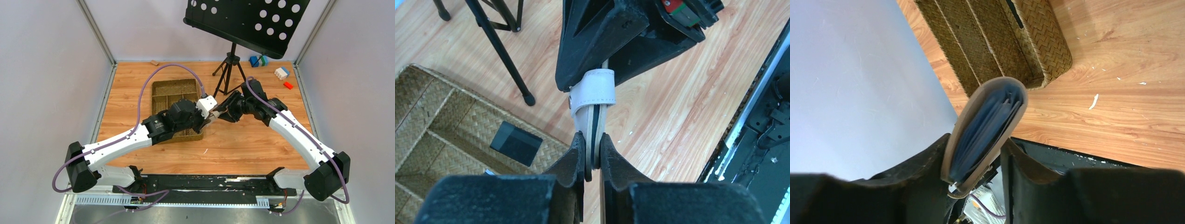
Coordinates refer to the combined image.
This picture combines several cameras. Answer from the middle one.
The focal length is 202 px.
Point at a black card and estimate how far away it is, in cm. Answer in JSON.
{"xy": [515, 143], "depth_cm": 36.2}
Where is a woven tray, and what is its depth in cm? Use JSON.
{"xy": [423, 107], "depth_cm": 38.3}
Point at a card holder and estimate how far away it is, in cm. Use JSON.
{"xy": [596, 93], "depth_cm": 12.2}
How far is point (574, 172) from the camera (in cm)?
8.0
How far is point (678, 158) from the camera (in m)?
0.350
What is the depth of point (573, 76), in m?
0.127
